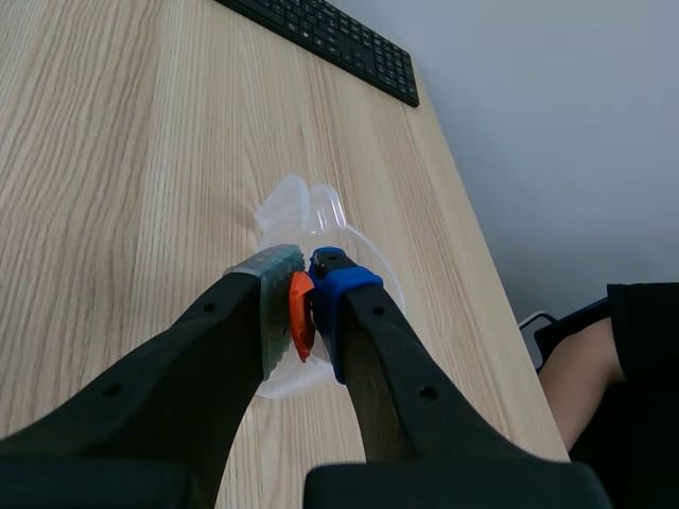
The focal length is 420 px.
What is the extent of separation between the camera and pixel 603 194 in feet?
2.247

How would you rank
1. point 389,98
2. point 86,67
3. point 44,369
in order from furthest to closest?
point 389,98 > point 86,67 > point 44,369

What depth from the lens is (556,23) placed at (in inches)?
23.18

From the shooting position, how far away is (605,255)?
2.416 ft

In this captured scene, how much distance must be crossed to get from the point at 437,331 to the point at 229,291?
315 millimetres

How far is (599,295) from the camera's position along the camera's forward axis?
2.551ft

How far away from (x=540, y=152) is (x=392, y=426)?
2.387 ft

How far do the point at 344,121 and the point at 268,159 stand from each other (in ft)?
0.464

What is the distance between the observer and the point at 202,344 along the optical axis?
0.079 m

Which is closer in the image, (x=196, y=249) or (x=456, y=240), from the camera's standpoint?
(x=196, y=249)

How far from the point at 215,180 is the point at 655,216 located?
2.291ft

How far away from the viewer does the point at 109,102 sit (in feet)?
0.992

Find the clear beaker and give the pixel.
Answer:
(292, 211)

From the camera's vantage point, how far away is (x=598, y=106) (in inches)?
24.41

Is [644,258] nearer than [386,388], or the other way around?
[386,388]

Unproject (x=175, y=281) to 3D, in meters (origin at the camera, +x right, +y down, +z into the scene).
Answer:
(-0.107, 0.018, 0.262)

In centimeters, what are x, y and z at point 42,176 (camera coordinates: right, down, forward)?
(-18.2, -4.6, 24.7)

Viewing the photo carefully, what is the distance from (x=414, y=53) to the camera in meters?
0.689
